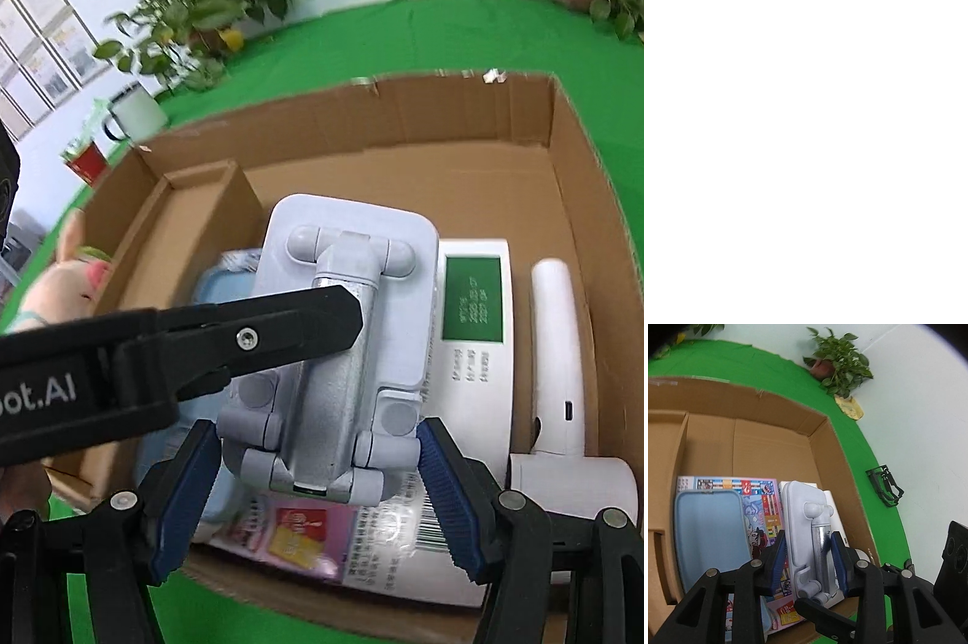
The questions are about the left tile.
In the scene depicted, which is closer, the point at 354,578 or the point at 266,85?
the point at 354,578

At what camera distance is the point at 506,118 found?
255 mm

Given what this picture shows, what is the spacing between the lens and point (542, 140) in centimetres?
25.6

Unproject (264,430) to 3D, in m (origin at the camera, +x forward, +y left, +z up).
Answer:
(0.114, 0.018, -0.034)

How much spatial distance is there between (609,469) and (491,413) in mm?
60

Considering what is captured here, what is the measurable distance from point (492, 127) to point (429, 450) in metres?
0.28

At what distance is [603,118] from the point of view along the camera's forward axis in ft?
0.91

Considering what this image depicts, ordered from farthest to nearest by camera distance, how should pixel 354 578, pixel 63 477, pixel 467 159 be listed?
pixel 467 159 → pixel 63 477 → pixel 354 578

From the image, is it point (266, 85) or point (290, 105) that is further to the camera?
point (266, 85)

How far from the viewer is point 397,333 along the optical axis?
13.2cm

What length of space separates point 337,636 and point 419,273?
189mm

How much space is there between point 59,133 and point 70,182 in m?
0.39

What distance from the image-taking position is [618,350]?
14.2 centimetres

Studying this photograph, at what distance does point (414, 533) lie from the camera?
0.14 metres

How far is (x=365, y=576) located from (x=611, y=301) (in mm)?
179

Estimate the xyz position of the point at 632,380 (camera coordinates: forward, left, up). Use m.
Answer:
(0.123, -0.137, -0.026)

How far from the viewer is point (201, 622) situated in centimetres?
17.0

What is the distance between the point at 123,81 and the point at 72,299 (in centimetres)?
136.4

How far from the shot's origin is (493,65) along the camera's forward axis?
38.3 cm

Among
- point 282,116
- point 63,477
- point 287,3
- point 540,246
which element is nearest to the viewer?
point 63,477

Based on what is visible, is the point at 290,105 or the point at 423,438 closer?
the point at 423,438

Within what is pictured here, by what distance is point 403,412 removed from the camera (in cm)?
12.2

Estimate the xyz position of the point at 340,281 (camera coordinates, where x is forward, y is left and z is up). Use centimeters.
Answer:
(12.4, -0.6, 1.3)
